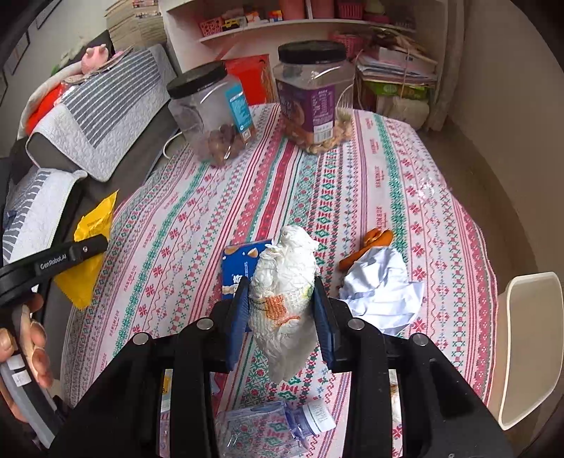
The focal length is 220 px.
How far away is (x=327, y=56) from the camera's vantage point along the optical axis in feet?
0.66

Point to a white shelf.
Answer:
[282,23]

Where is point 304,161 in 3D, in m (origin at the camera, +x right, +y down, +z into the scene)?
(0.033, -0.103, 0.316)

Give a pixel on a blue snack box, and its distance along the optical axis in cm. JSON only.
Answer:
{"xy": [239, 262], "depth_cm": 22.2}

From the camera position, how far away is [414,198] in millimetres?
251

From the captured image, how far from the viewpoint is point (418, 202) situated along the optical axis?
9.73 inches

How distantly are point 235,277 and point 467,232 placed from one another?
0.30 meters

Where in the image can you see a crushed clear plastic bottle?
[271,427]

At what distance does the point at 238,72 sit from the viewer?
649 mm

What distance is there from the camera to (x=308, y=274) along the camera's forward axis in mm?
105

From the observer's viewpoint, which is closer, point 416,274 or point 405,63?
point 416,274

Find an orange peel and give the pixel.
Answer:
[373, 241]

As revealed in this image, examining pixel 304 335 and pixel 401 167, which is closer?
pixel 304 335

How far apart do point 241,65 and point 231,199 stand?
2.553 feet

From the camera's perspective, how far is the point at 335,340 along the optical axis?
7.0cm

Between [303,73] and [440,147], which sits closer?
[303,73]

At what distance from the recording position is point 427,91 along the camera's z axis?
58.9 centimetres

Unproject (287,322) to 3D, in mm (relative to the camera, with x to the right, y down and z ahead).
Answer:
(3, 46, 101)

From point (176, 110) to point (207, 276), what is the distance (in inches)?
9.71

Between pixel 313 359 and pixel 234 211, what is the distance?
0.677 feet

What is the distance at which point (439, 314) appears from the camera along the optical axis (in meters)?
0.17

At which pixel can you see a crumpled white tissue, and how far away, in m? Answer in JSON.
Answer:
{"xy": [283, 302], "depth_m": 0.101}
